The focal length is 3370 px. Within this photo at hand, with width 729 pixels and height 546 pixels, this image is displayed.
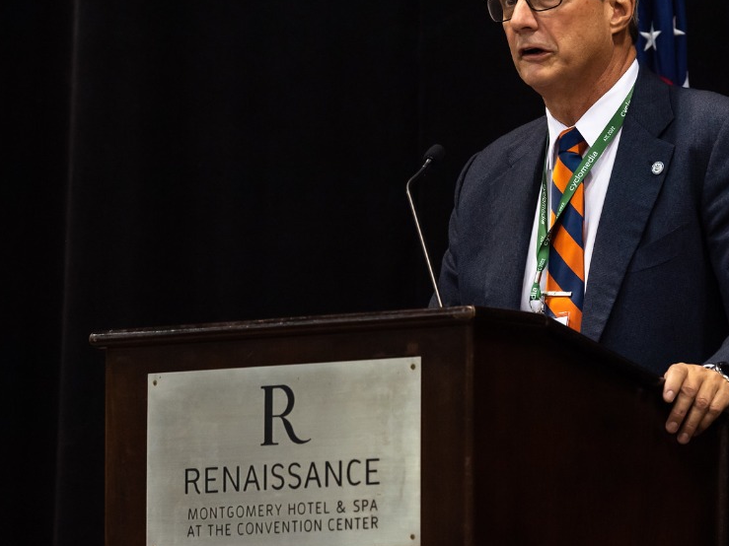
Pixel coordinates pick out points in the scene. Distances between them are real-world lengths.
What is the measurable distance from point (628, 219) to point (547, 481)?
1072mm

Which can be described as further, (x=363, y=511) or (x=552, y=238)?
(x=552, y=238)

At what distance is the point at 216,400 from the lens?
4.11 meters

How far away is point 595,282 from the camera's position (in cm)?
491

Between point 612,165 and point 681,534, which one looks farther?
point 612,165

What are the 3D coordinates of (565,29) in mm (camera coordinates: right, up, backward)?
(317, 385, -5310)

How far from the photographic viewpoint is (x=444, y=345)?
12.6 ft

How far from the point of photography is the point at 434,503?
12.5 ft

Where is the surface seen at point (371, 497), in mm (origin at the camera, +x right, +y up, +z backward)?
(8, -259, -3896)

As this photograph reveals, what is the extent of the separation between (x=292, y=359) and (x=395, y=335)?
16 cm

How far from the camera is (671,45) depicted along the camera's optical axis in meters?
7.07

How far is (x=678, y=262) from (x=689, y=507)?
2.24 feet

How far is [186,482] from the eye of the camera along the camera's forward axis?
4.13 meters

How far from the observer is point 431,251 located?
7.95m

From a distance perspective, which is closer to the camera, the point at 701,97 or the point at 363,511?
the point at 363,511

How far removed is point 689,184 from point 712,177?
4 cm

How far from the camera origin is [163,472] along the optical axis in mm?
4166

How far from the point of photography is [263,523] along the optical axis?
4008 mm

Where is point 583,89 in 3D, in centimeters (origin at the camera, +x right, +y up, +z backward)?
(35, 29, -535)

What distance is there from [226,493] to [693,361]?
1.13 m

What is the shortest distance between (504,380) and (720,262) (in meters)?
1.10
